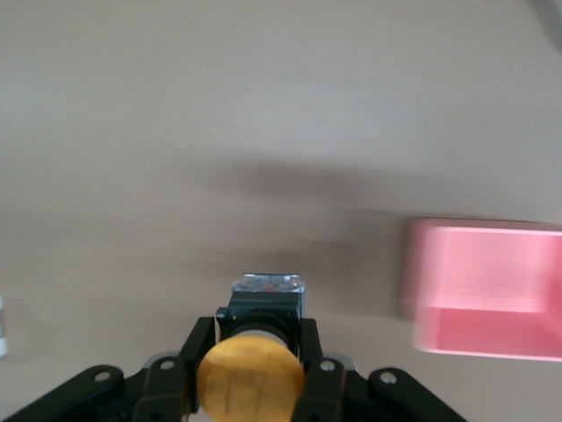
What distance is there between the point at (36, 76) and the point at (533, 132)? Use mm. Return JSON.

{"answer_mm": 469}

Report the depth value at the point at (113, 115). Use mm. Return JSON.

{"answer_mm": 332}

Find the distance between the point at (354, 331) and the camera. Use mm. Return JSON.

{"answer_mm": 355}

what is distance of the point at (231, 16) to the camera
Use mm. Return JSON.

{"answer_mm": 310}

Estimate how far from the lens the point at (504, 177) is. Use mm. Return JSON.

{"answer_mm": 319}

